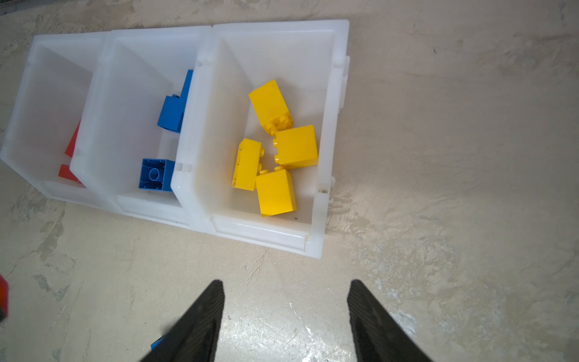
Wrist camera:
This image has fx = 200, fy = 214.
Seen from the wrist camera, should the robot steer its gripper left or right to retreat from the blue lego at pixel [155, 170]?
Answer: right
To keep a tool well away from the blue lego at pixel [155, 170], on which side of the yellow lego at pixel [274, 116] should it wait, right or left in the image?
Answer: right
